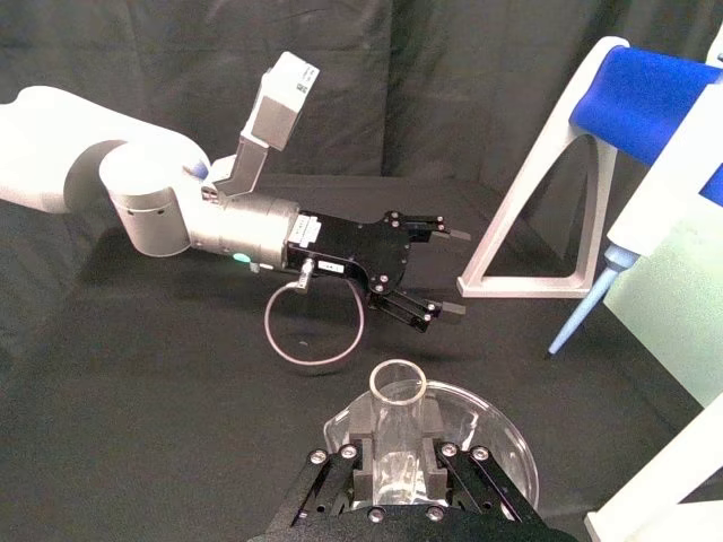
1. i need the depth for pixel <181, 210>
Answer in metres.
about 0.350 metres
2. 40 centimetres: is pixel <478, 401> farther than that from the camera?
no
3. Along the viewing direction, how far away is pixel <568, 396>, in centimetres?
about 40.6 centimetres
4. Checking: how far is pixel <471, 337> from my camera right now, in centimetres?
about 46.4 centimetres
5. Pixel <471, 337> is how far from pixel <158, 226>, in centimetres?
about 31.6 centimetres
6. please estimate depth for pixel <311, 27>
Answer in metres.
about 0.650 metres
